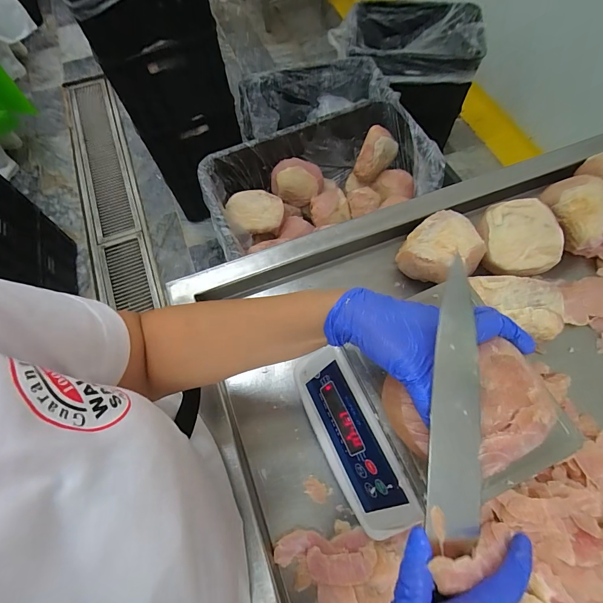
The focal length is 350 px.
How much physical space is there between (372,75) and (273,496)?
55.44 inches

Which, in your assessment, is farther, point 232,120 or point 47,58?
point 47,58

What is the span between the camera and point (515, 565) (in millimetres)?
257

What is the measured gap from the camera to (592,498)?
1.355ft

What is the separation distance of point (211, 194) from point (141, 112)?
1.812ft

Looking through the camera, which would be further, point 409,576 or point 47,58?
point 47,58

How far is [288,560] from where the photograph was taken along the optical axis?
0.420 m

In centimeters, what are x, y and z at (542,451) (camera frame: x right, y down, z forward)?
(23.7, 14.8, 34.0)

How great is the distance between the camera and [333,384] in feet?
1.403

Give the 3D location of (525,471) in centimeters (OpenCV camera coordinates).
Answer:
(21.7, 16.4, 33.4)

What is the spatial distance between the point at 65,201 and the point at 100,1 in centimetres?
110.2

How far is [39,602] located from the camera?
0.147 m

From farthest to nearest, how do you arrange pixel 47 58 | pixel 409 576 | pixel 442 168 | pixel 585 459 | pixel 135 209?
pixel 47 58 → pixel 135 209 → pixel 442 168 → pixel 585 459 → pixel 409 576

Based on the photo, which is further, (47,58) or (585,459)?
(47,58)

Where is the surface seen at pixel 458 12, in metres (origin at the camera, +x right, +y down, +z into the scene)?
(0.690, -1.270, 1.512)

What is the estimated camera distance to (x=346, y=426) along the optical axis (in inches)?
16.54

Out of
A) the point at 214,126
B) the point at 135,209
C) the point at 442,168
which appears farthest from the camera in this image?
the point at 135,209

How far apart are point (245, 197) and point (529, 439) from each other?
0.740 meters

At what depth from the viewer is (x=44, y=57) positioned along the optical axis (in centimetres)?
205.4

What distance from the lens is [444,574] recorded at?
244mm

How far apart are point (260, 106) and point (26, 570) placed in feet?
4.768

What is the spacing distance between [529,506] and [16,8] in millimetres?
2921

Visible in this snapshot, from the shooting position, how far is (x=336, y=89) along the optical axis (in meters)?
1.375
